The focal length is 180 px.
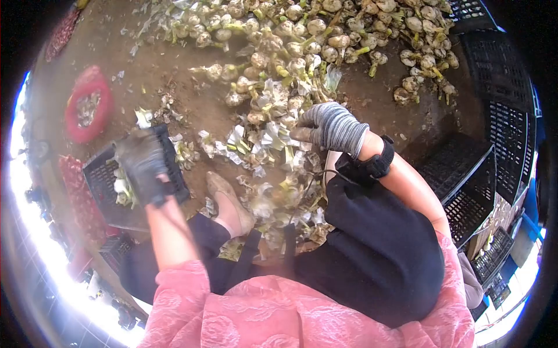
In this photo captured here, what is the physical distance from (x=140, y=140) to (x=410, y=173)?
19.79 inches

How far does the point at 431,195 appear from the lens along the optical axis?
0.669 feet

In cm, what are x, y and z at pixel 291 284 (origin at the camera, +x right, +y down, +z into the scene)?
(1.8, 13.6, 21.3)

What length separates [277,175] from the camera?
0.553 metres

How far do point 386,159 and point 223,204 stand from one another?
446 millimetres

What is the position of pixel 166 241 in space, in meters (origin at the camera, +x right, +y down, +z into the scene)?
(-0.195, 0.102, 0.257)

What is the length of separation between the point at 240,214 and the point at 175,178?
0.261 meters

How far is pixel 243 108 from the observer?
0.471 metres

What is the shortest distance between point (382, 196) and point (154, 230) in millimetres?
379

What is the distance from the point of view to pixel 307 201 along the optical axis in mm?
546

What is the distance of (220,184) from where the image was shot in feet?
1.740

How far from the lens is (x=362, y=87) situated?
1.318ft

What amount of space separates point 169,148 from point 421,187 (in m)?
0.665

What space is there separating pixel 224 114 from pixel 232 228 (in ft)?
1.092

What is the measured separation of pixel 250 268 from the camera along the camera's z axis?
365mm

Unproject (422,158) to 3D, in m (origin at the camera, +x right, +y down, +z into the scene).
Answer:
(0.483, -0.083, 0.447)

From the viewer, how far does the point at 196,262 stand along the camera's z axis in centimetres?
27.8

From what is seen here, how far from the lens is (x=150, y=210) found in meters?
0.254
